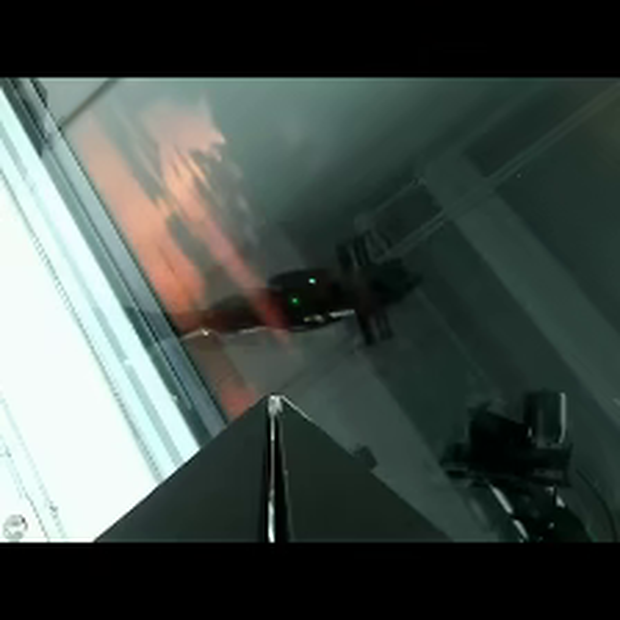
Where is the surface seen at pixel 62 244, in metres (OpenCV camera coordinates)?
(-0.175, -0.084, 0.536)

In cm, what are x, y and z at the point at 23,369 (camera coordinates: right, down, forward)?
(-20.0, 2.1, 51.8)

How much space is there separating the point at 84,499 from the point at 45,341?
0.444 ft

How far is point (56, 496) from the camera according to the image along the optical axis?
0.494 metres

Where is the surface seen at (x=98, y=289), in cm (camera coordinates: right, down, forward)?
(-13.8, -4.4, 51.1)

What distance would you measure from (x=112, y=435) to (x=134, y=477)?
36 mm

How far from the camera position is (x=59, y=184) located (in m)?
0.550

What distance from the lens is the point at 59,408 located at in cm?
49.4

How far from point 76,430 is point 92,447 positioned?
19mm

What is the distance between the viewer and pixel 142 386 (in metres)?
0.480

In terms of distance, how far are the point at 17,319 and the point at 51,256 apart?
0.061m

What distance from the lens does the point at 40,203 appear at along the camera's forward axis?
55.4 centimetres

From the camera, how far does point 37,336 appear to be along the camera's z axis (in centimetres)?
53.0

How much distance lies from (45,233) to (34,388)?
5.38 inches

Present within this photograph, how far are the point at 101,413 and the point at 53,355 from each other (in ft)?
0.233

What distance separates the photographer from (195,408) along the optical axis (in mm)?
466

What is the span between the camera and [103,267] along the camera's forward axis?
0.510 metres

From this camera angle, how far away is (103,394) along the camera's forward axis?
1.580 ft
